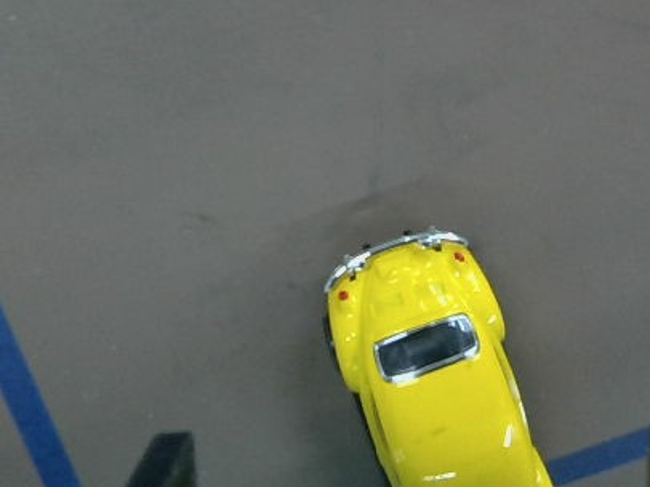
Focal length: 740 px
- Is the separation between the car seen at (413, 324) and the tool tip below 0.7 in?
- Nope.
